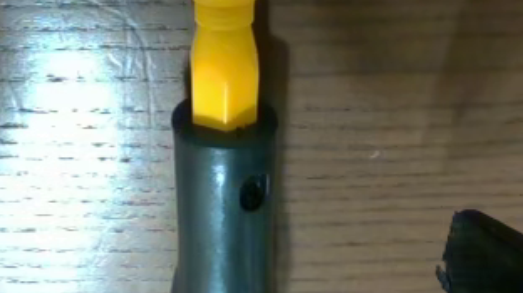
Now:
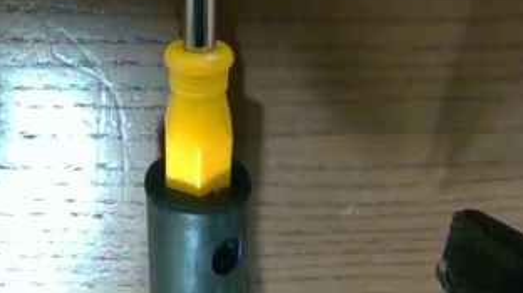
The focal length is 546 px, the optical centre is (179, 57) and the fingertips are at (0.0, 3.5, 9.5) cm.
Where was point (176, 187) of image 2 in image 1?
[204, 123]
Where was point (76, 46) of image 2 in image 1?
out of view
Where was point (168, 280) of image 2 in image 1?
[196, 217]
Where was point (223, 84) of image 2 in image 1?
[249, 17]
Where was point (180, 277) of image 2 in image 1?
[208, 213]
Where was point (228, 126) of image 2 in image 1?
[255, 61]
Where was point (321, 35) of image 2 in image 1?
out of view
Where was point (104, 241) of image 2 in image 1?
[132, 186]
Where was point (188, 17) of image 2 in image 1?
out of view
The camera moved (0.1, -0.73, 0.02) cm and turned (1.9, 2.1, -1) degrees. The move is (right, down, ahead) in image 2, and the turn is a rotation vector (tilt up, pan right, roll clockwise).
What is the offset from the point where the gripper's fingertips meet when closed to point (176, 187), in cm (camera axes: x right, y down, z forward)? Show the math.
Match in image 1: (204, 123)
Lens distortion: small
With the camera's turn undone = (204, 123) rotated by (-1.9, -2.1, 1) degrees = (183, 142)
Parallax in y = 142 - 187 = -45 px
Pixels from centre = 142 - 57 = 85 px
Depth = (focal length * move down - pixels from centre * move ahead) / parallax = (546 * (-0.73) - 85 * 0.02) / (-45) = (-398.58 - 1.7) / (-45) = -400.28 / (-45) = 8.9 cm
Right of the camera = (x - centre x) * depth / focal length = (176 - 179) * 8.9 / 546 = 0.0 cm
Down from the camera = (y - centre y) * depth / focal length = (187 - 57) * 8.9 / 546 = 2.1 cm
From the fingertips = (right, down, depth) - fingertips = (0.0, 2.1, 8.9) - (0.0, 3.5, 9.5) = (0.0, -1.4, -0.6) cm
Between the fingers? maybe
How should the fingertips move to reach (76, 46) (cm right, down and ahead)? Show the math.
Match in image 1: out of view, so can't triangulate
Depth by eye: about 9.1 cm
Right of the camera = (x - centre x) * depth / focal length = (76 - 179) * 9.1 / 546 = -1.7 cm
Down from the camera = (y - centre y) * depth / focal length = (46 - 57) * 9.1 / 546 = -0.2 cm
From the fingertips = (right, down, depth) - fingertips = (-1.7, -0.2, 9.1) - (0.0, 3.5, 9.5) = (-1.7, -3.7, -0.4) cm
Between the fingers? no
